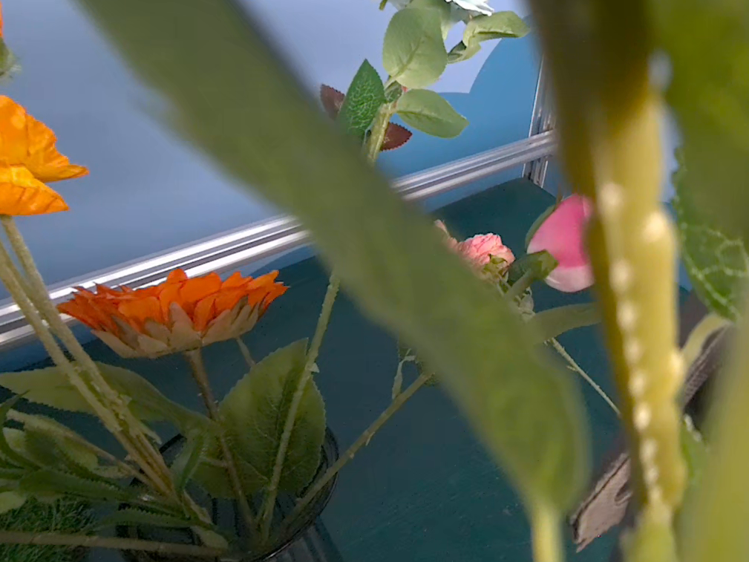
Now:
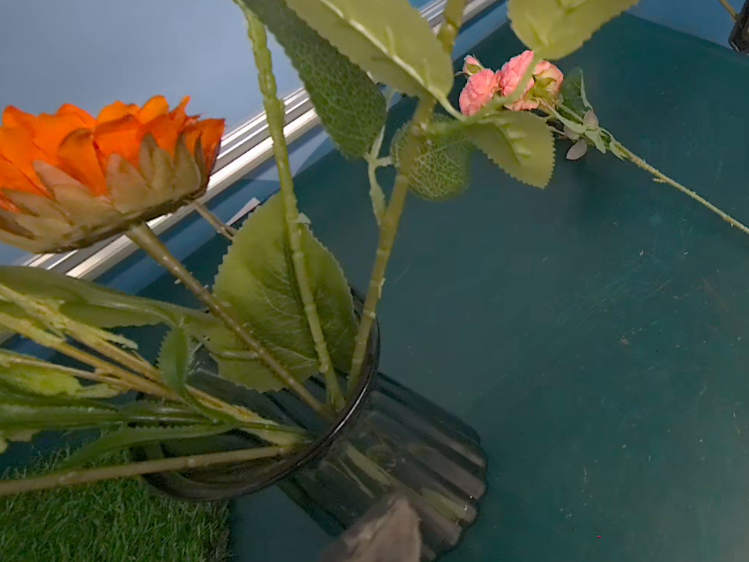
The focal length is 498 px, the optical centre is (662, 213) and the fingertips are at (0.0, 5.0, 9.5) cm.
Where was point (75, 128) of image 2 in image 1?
[209, 287]
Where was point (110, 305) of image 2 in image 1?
[149, 404]
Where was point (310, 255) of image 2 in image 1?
[306, 395]
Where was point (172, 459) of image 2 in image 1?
[143, 543]
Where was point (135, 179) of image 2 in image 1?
[225, 323]
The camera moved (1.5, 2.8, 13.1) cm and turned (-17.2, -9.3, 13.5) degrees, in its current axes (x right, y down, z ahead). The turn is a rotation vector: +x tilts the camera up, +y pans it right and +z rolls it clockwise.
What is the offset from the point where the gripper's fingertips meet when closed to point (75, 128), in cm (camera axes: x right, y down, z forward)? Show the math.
Same point in image 1: (209, 287)
Lens distortion: small
Corrected for the turn = (209, 287) rotated by (17.2, 9.3, -13.5) degrees = (356, 219)
Disparity in x = 356 - 75 = 281 px
Pixels from centre = 356 - 662 = -306 px
Depth = (focal length · move right - pixels from centre · move ahead) / disparity = (498 · 1.5 - (-306) · 13.1) / 281 = (747 - (-4008.6)) / 281 = 4755.6 / 281 = 16.9 cm
Right of the camera = (x - centre x) · depth / focal length = (75 - 662) · 16.9 / 498 = -19.9 cm
Down from the camera = (y - centre y) · depth / focal length = (128 - 213) · 16.9 / 498 = -2.9 cm
From the fingertips = (right, down, depth) - fingertips = (-19.9, -2.9, 16.9) - (0.0, 5.0, 9.5) = (-19.9, -7.9, 7.4) cm
Between the fingers? no
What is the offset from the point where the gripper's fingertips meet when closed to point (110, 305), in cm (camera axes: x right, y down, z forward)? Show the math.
Same point in image 1: (149, 404)
Lens distortion: small
Corrected for the turn = (149, 404) rotated by (17.2, 9.3, -13.5) degrees = (355, 316)
Disparity in x = 355 - 110 = 245 px
Pixels from centre = 355 - 662 = -307 px
Depth = (focal length · move right - pixels from centre · move ahead) / disparity = (498 · 1.5 - (-307) · 13.1) / 245 = (747 - (-4021.7)) / 245 = 4768.7 / 245 = 19.5 cm
Right of the camera ≈ -21.7 cm
Down from the camera ≈ 3.3 cm
From the fingertips = (right, down, depth) - fingertips = (-21.7, 3.3, 19.5) - (0.0, 5.0, 9.5) = (-21.7, -1.7, 10.0) cm
Between the fingers? no
